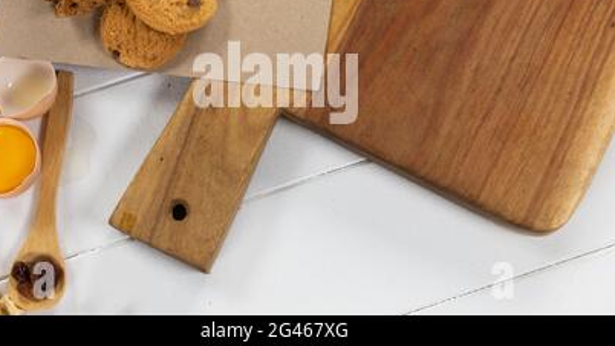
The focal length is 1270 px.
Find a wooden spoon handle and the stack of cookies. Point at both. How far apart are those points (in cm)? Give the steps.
Wooden spoon handle: pixel (54, 153), depth ≈ 74.1 cm
Stack of cookies: pixel (158, 11), depth ≈ 68.8 cm
Gap in the image plane ≈ 10.3 cm
Depth gap = 74.1 - 68.8 = 5.3 cm
Total distance = √(gap in the image plane² + depth gap²) = √(10.3² + 5.3²) = 11.6 cm
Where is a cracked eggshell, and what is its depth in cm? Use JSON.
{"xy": [19, 88], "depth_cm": 74.6}
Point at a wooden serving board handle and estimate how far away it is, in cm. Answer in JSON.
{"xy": [195, 179], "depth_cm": 72.0}
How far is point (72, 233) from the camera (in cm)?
74.6
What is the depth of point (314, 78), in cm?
71.8
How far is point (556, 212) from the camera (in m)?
0.703
